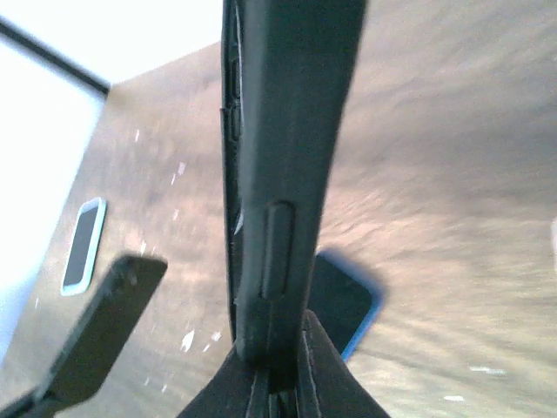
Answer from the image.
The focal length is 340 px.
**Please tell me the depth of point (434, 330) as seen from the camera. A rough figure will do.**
23 centimetres

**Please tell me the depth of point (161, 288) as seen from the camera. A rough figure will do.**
42 centimetres

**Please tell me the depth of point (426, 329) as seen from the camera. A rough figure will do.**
23 centimetres

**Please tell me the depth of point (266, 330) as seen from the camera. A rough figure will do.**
6 centimetres

